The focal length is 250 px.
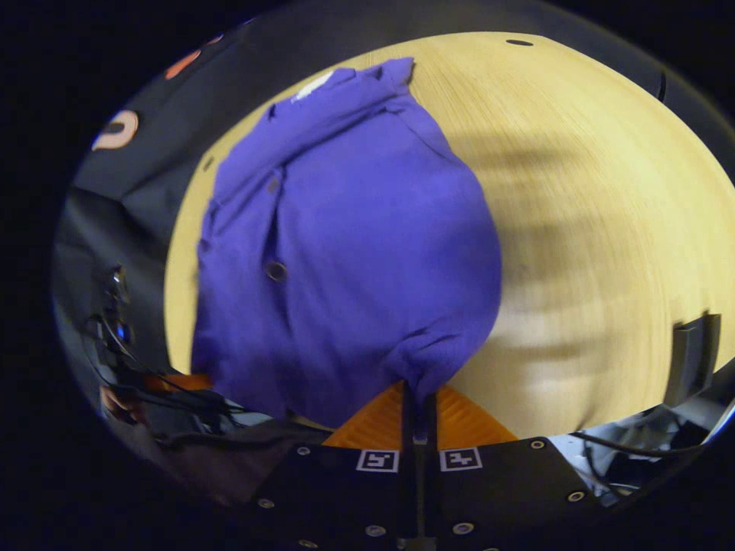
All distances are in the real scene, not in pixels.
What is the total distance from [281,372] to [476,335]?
0.154m

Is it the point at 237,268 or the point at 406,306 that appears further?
the point at 237,268

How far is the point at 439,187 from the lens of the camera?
5.86 inches

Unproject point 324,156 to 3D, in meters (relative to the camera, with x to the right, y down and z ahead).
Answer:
(-0.046, -0.129, 0.210)

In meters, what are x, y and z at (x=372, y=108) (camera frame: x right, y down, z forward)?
(-0.005, -0.194, 0.196)

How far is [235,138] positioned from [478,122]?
60.0 cm

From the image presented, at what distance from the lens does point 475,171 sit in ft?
0.509

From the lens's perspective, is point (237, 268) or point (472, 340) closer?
point (472, 340)

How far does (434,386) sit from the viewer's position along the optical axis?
0.122 meters

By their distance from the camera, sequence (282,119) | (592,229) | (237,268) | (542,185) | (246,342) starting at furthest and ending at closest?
(282,119) → (237,268) → (246,342) → (542,185) → (592,229)

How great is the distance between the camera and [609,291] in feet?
0.318

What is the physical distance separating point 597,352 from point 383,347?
14.1cm

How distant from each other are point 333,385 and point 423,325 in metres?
0.084

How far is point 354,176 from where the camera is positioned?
184 mm

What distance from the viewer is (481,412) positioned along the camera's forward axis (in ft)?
0.286

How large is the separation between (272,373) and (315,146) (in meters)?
0.248

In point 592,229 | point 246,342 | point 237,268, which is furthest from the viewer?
point 237,268

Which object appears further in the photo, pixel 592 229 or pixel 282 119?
pixel 282 119

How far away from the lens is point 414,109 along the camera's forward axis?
174 millimetres

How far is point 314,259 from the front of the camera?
0.182 m

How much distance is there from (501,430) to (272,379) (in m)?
0.181

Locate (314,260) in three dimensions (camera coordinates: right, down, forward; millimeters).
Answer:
(-40, -13, 182)

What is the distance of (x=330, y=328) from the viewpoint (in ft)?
0.543
